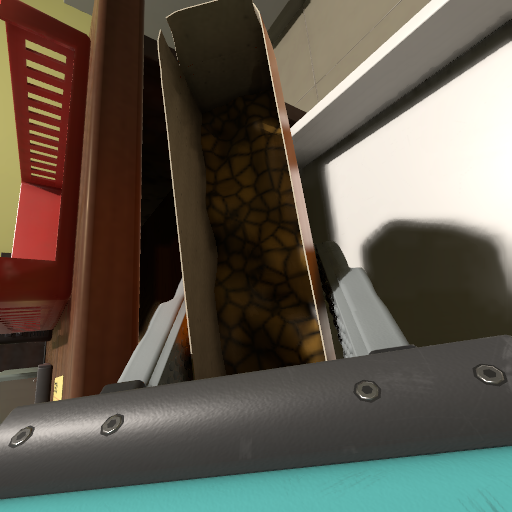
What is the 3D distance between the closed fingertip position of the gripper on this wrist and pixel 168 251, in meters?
0.391

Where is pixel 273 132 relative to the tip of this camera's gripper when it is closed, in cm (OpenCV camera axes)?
(0.7, -7.9, 2.0)

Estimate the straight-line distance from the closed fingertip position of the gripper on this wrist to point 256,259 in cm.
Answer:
0.7

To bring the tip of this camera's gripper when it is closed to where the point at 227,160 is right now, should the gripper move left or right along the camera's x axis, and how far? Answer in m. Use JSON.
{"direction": "left", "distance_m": 0.020}

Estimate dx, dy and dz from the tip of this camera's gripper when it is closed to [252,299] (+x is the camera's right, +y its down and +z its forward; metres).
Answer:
(-0.005, 0.014, 0.000)

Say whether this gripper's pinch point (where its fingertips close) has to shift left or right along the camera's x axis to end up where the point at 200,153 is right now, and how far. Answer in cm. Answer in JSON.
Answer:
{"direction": "left", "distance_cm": 3.6}

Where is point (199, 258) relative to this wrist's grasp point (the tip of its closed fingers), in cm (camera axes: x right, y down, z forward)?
(-2.9, -0.7, -1.6)

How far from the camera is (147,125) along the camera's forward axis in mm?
408

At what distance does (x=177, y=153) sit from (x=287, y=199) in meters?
0.062

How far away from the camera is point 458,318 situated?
24.4 centimetres

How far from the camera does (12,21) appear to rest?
0.796 ft

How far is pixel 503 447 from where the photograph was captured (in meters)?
0.044

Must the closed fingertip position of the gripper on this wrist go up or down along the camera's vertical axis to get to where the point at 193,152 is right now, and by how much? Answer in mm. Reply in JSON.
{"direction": "up", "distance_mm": 63}

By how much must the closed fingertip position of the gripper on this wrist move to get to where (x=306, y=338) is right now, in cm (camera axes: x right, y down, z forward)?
(1.9, 2.9, -1.7)

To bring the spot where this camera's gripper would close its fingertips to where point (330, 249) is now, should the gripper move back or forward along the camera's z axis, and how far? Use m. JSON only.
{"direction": "back", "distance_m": 0.019}

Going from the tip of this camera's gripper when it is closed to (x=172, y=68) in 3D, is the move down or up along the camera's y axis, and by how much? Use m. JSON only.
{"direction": "up", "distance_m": 0.099}

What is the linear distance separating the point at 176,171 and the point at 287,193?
0.064 m

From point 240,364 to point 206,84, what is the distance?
155mm

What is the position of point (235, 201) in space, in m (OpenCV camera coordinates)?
(-0.011, -0.030, 0.169)

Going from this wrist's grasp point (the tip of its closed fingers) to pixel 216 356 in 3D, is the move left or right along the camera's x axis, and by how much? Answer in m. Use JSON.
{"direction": "left", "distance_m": 0.021}
